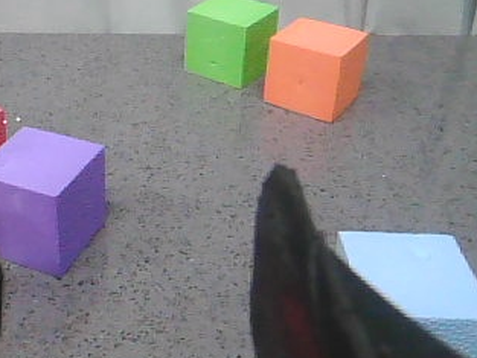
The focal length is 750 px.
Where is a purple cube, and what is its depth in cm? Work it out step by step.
Pixel: (38, 188)
Endpoints: (21, 264), (54, 132)
Size in the image = √((54 − 21)² + (264 − 132)²) = 136 px
Actual size ≈ 8.4 cm
Depth = focal length × actual size / size in the image = 750 × 8.4 / 136 = 46.3 cm
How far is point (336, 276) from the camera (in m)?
0.09
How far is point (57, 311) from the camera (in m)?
0.43
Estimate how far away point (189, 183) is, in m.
0.54
